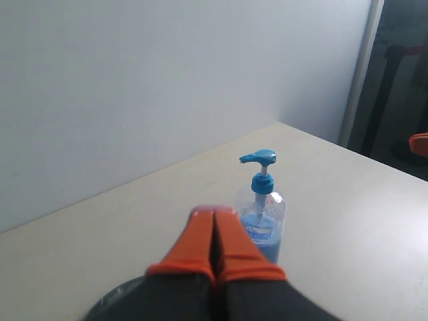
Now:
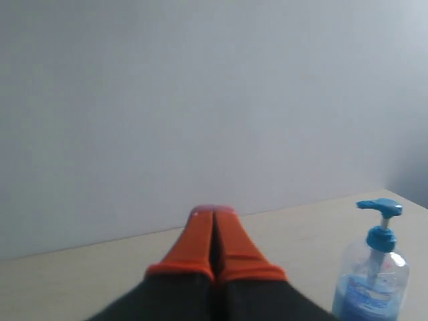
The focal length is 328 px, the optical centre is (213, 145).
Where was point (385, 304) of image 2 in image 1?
[269, 236]
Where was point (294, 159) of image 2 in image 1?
[194, 109]
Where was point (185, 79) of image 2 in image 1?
[61, 43]
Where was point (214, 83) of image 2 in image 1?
[96, 43]
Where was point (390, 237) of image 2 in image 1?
[269, 180]
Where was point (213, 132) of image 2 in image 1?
[106, 95]
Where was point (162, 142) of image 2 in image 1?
[49, 114]
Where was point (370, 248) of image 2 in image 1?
[254, 193]
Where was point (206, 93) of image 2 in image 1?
[89, 55]
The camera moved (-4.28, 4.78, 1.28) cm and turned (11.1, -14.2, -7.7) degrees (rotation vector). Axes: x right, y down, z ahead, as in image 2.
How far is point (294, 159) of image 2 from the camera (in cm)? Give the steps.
Match in image 1: (194, 109)
Lens distortion: small
Corrected for the turn = (194, 109) rotated by (-11.1, 14.2, 7.7) degrees = (277, 176)
Parallax in x = 277 - 294 = -17 px
Pixels from centre = 277 - 213 = 64 px
Depth = (focal length * move right - pixels from centre * move ahead) / parallax = (328 * (-4.28) - 64 * 1.28) / (-17) = (-1403.84 - 81.92) / (-17) = -1485.76 / (-17) = 87.4 cm
